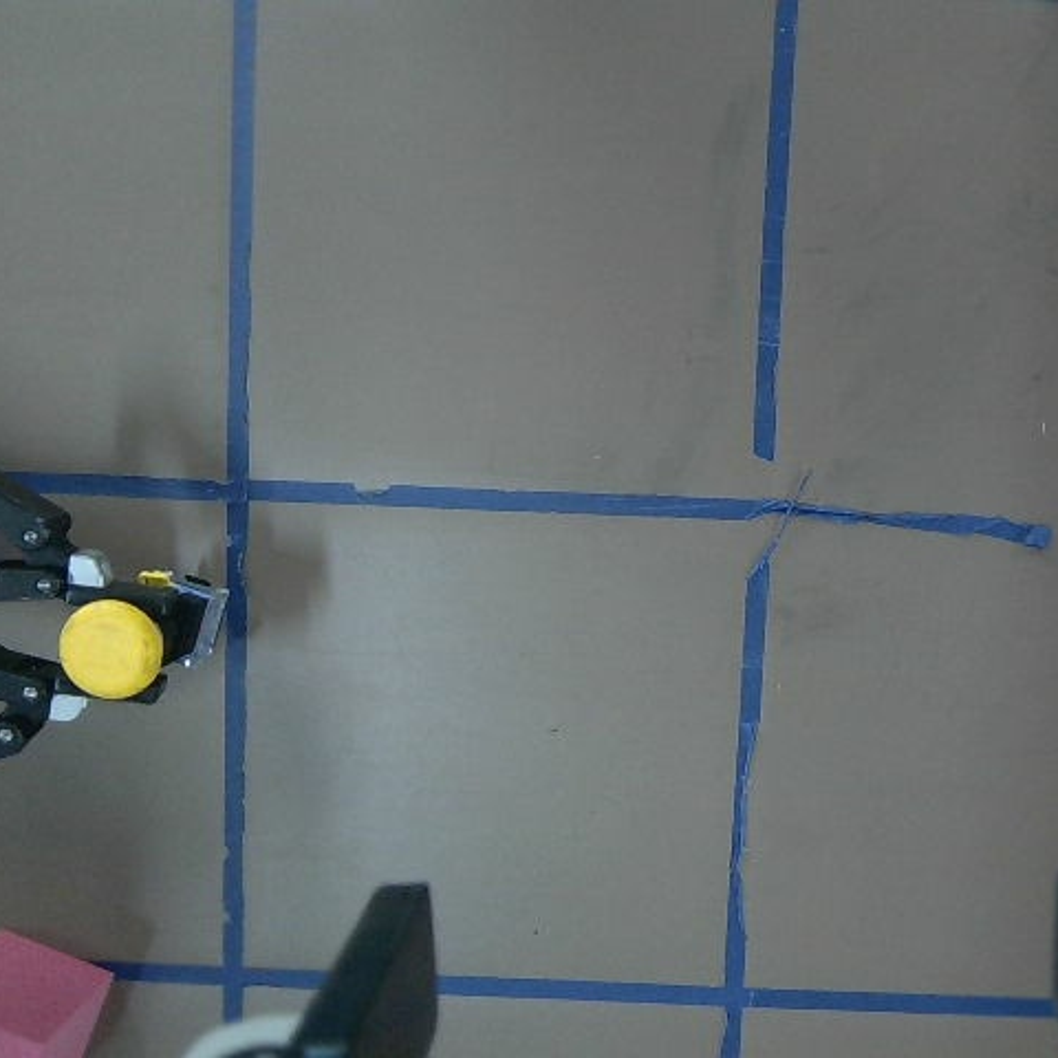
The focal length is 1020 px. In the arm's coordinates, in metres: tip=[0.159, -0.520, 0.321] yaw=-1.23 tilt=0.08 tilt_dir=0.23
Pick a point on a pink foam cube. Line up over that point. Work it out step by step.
Pink foam cube: pixel (27, 1001)
Where the gripper would land: (687, 637)
Gap right in the picture ≈ -0.300 m
Gap up in the picture ≈ -0.155 m
Picture right, in the arm's axes = (cos(yaw), sin(yaw)) = (cos(-1.23), sin(-1.23)) = (0.334, -0.942)
Picture up, in the arm's axes = (-sin(yaw), cos(yaw)) = (0.942, 0.334)
Move = gap right × picture right + gap up × picture up = -0.300 × (0.334, -0.942) + (-0.155) × (0.942, 0.334) = (-0.246, 0.231) m
New position = tip + move = (0.159, -0.520) + (-0.246, 0.231) = (-0.087, -0.289) m
Distance to move = √((-0.246)² + 0.231²) = 0.337 m
Lined up before the move (within 0.02 m)? 0.337 ≥ 0.02, so no
